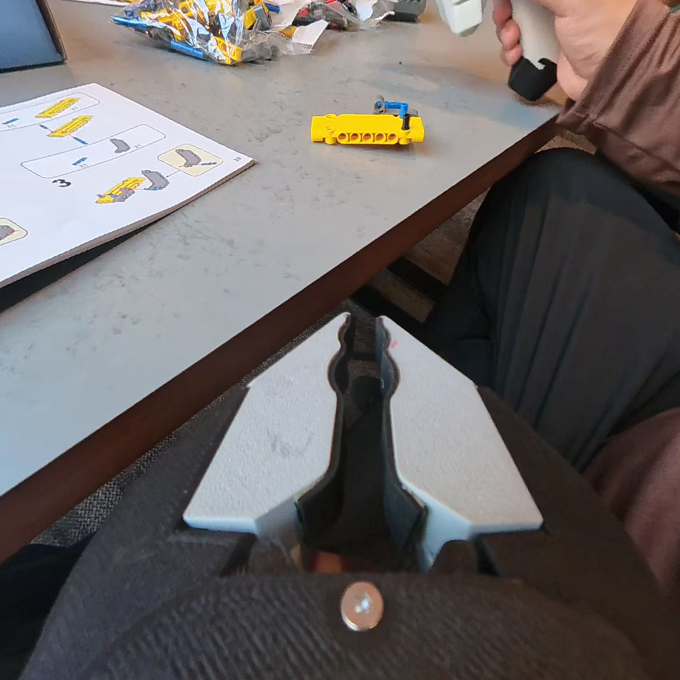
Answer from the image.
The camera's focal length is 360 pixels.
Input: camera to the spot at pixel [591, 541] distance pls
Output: 0.057 meters.
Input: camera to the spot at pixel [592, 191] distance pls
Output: 0.295 meters.
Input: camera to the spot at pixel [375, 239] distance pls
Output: 0.194 meters.
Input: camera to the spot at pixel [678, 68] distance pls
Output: 0.241 meters.
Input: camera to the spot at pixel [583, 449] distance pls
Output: 0.219 meters.
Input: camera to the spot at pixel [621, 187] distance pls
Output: 0.293 meters.
